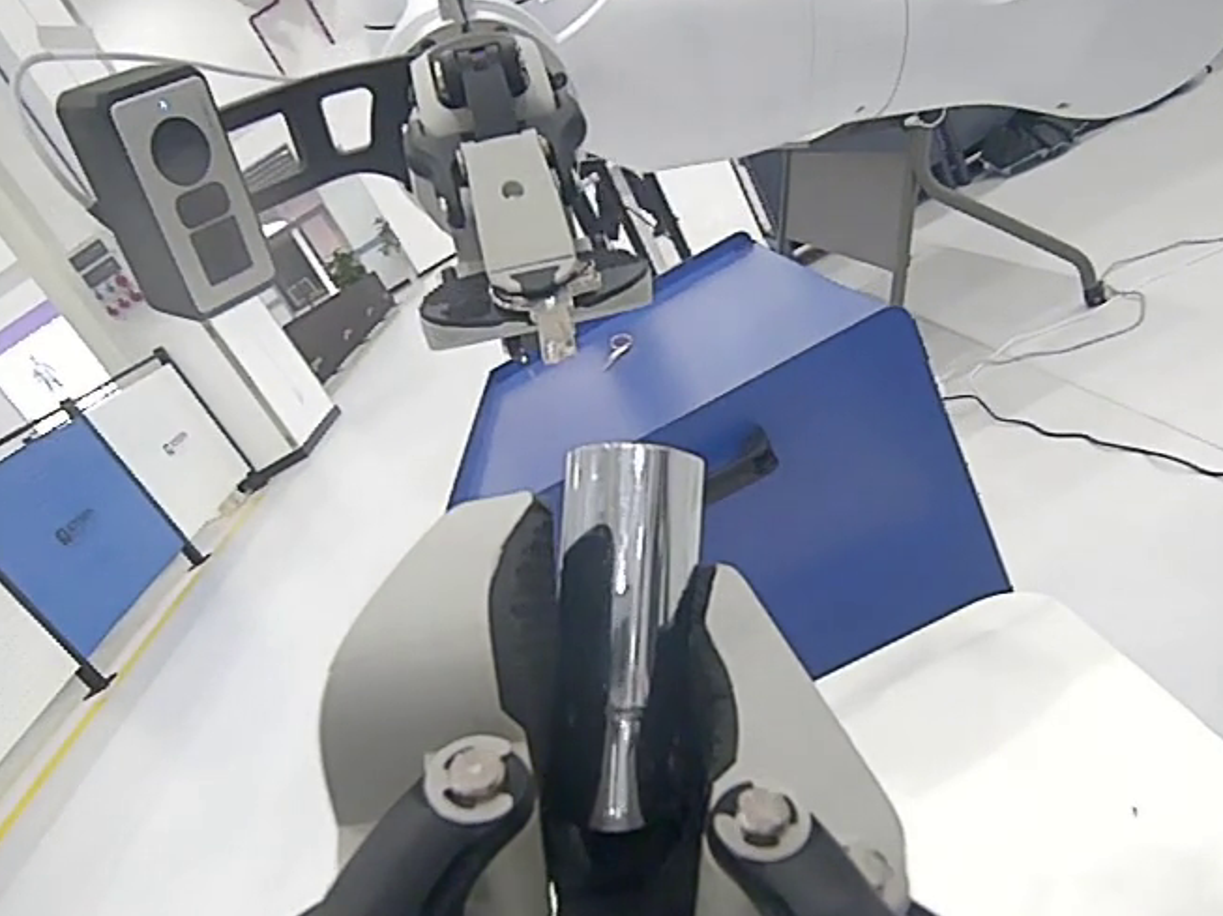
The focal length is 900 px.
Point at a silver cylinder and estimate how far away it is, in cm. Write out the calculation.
Pixel: (641, 495)
Edges: (615, 831), (636, 442)
Size in the image = √((636 - 615)² + (831 - 442)²) = 390 px
Real size ≈ 5.0 cm
Depth = focal length × real size / size in the image = 900 × 5.0 / 390 = 11.5 cm
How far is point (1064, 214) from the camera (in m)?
3.175
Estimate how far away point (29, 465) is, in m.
4.357
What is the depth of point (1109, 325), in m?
2.352
